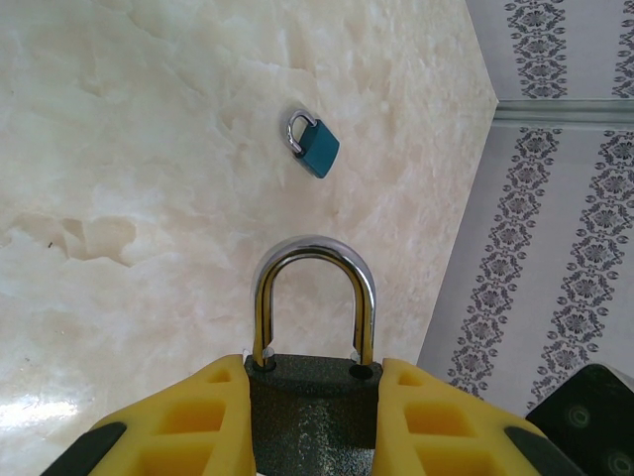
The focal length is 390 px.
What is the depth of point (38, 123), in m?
0.179
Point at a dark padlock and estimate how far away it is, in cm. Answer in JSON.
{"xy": [313, 404], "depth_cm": 7.6}
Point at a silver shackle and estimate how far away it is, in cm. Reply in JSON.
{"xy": [315, 247], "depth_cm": 7.8}
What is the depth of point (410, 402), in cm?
7.2
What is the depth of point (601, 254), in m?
0.626
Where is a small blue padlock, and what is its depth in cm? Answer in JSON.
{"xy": [315, 149], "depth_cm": 31.8}
